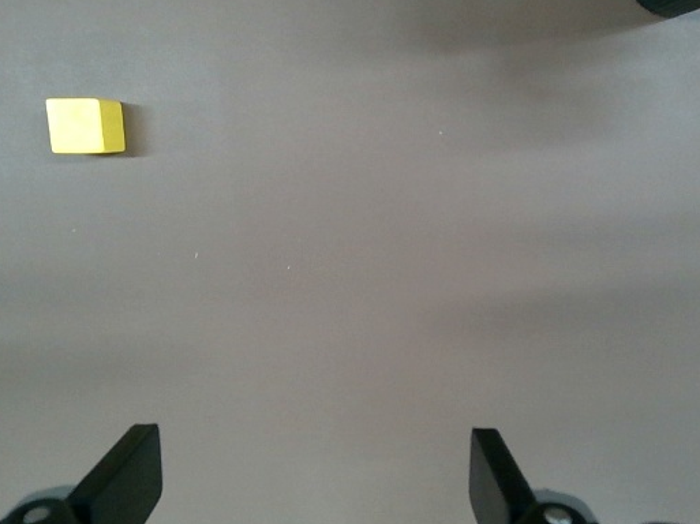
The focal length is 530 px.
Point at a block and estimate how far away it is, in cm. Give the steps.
Position in the image: (86, 124)
Edges: (85, 98), (85, 153)
Size in the image = 153 − 98 = 55 px
Real size ≈ 4.9 cm
Depth = focal length × real size / size in the image = 530 × 4.9 / 55 = 47.2 cm
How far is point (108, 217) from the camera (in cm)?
54.8
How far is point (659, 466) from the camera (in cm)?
60.1
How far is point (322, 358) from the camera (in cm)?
57.7
